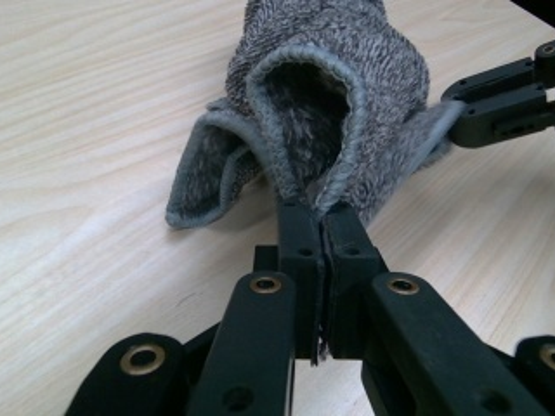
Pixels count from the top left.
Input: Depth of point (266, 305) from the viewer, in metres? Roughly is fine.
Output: about 0.07 m
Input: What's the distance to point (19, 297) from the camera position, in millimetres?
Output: about 140 mm
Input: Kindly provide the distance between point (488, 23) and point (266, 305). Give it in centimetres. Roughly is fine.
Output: about 44 cm
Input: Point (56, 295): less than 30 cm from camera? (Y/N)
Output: Y
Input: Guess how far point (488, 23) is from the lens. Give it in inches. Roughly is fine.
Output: about 15 in
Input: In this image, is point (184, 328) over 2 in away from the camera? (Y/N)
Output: Y
